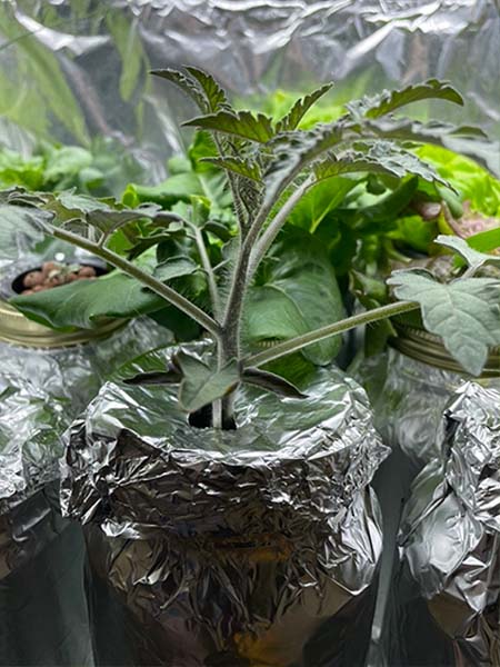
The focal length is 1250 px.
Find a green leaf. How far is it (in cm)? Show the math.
Location: (89, 301)
Edge pixels: (12, 305), (160, 297)
Span in the image = √((160 - 12)² + (305 - 297)²) = 148 px
True span ≈ 6.0 cm
Distance = focal length · true span / span in the image = 1250 · 6.0 / 148 = 50.7 cm
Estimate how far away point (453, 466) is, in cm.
47.0
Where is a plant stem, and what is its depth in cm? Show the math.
Location: (328, 332)
Edge pixels: (243, 364), (415, 301)
Span in the image = √((415 - 243)² + (364 - 301)²) = 183 px
True span ≈ 6.4 cm
Distance = focal length · true span / span in the image = 1250 · 6.4 / 183 = 43.7 cm
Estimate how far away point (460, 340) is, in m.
0.383
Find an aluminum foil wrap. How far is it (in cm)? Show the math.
Location: (228, 525)
Edge pixels: (61, 498), (379, 549)
Span in the image = √((379 - 61)² + (549 - 498)²) = 322 px
True span ≈ 11.6 cm
Distance = focal length · true span / span in the image = 1250 · 11.6 / 322 = 45.0 cm
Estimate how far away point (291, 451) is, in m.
0.439
